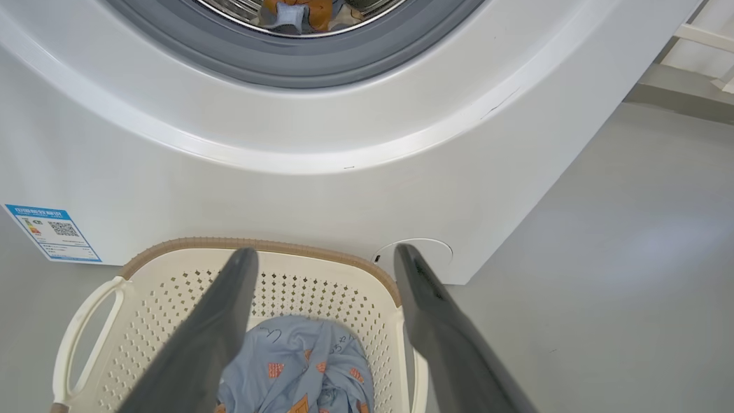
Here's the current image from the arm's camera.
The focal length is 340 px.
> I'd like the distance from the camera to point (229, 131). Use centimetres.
29.4
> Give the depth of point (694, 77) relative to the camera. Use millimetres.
1244
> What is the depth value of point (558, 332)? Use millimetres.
520
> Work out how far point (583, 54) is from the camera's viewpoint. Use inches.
10.0
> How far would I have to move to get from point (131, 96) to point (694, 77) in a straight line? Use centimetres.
170.5
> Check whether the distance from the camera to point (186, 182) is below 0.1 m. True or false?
false
